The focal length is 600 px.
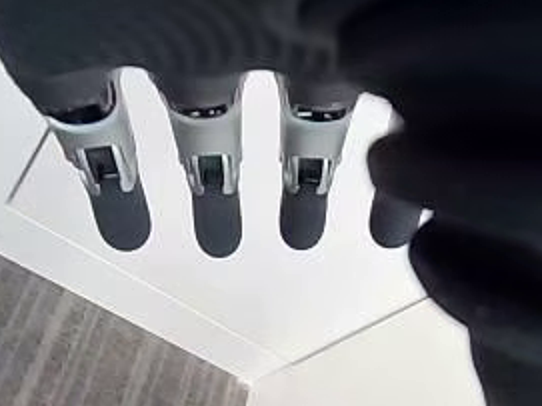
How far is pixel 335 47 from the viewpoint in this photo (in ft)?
0.22

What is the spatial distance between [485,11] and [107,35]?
4.9cm

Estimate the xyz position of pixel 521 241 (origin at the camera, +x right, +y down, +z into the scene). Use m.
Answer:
(0.024, 0.004, 0.057)

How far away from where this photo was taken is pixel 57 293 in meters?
0.66

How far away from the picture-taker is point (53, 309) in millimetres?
644

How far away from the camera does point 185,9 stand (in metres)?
0.07

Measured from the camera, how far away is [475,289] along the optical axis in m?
0.07

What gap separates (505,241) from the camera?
0.195 feet

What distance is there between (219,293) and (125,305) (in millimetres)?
112

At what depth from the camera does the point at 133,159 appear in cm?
15.7

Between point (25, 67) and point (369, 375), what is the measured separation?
56.0 cm

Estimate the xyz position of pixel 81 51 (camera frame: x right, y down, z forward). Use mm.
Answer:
(-24, -19, 85)

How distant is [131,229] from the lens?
0.578 feet

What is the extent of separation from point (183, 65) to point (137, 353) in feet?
2.08

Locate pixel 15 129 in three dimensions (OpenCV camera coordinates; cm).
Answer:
(-21.5, -6.0, 54.4)

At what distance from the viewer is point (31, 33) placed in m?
0.08
